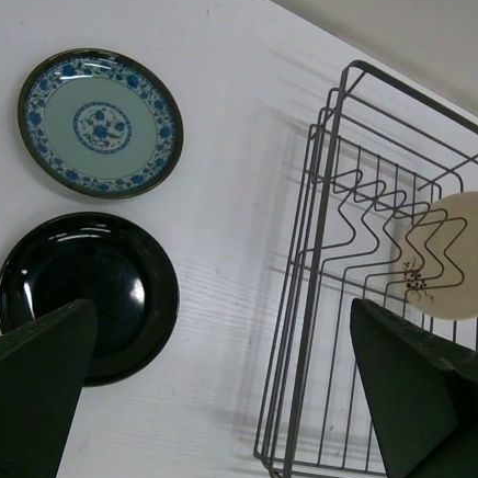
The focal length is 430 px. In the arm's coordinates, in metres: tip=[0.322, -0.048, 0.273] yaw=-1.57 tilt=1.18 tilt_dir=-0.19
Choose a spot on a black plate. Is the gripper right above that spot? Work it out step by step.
Black plate: at (98, 258)
Going straight down, the gripper lands at: (112, 347)
Error right in the image ≈ -0.018 m
Error up in the image ≈ 0.078 m
Image right, in the arm's axes = (cos(yaw), sin(yaw)) = (cos(-1.57), sin(-1.57)) = (0.001, -1.000)
Image up, in the arm's axes = (-sin(yaw), cos(yaw)) = (1.000, 0.001)
Move = error right · image right + error up · image up = -0.018 · (0.001, -1.000) + 0.078 · (1.000, 0.001) = (0.078, 0.018) m
New position = tip + move = (0.322, -0.048) + (0.078, 0.018) = (0.400, -0.030) m
Length of the move = √(0.078² + 0.018²) = 0.080 m
Lined up (within 0.02 m)? 0.080 ≥ 0.02, so no
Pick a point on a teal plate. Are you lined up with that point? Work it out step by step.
Teal plate: at (100, 123)
Going straight down, the gripper lands at: (112, 347)
Error right in the image ≈ -0.027 m
Error up in the image ≈ 0.210 m
Image right, in the arm's axes = (cos(yaw), sin(yaw)) = (cos(-1.57), sin(-1.57)) = (0.001, -1.000)
Image up, in the arm's axes = (-sin(yaw), cos(yaw)) = (1.000, 0.001)
Move = error right · image right + error up · image up = -0.027 · (0.001, -1.000) + 0.210 · (1.000, 0.001) = (0.210, 0.027) m
New position = tip + move = (0.322, -0.048) + (0.210, 0.027) = (0.532, -0.021) m
Length of the move = √(0.210² + 0.027²) = 0.212 m
Lined up (within 0.02 m)? 0.212 ≥ 0.02, so no
